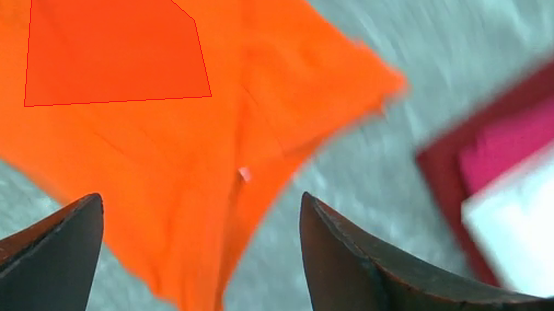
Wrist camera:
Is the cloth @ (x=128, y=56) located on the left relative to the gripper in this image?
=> Yes.
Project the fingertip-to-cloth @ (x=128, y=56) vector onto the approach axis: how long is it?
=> 0.128 metres.
